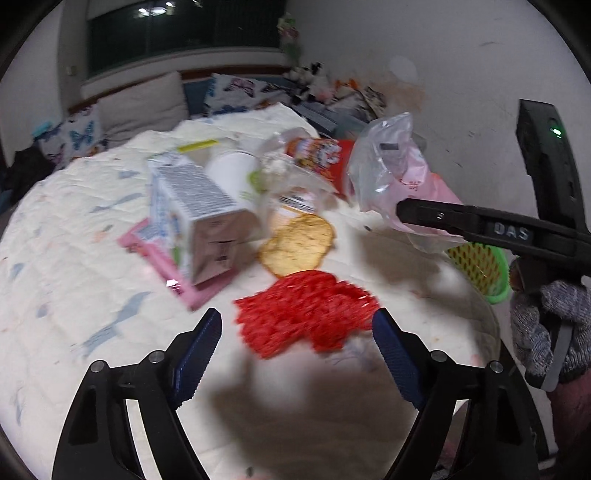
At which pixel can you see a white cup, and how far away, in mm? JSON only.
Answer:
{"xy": [236, 174], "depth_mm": 211}

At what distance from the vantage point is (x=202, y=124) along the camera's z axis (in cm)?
45.1

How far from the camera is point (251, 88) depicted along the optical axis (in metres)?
1.229

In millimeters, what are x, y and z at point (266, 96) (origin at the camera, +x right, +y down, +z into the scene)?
(-193, -1060, 1285)

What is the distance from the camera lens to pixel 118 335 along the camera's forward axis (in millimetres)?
143

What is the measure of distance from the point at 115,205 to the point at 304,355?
318 millimetres

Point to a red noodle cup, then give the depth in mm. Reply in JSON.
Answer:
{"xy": [322, 154], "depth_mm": 268}

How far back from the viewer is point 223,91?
116.9 cm

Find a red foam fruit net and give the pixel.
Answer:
[307, 313]

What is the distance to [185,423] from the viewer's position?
111 millimetres

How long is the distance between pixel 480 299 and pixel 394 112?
47.06 inches

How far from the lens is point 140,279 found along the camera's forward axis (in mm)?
184

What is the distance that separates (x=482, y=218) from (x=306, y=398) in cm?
16.0

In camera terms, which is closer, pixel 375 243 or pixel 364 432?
pixel 364 432

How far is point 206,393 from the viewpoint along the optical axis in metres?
0.130

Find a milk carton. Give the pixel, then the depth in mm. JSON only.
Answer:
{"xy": [199, 218], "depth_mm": 130}

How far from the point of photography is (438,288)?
0.720 feet

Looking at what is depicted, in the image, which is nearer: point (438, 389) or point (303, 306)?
point (438, 389)

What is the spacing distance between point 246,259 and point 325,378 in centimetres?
12.9

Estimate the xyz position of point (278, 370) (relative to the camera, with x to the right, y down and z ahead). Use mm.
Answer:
(-12, 87, 151)

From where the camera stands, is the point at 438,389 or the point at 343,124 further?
the point at 343,124

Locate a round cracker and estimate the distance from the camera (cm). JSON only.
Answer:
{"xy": [297, 245], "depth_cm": 21.4}

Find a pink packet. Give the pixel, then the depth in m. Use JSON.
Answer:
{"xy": [162, 258], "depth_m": 0.175}
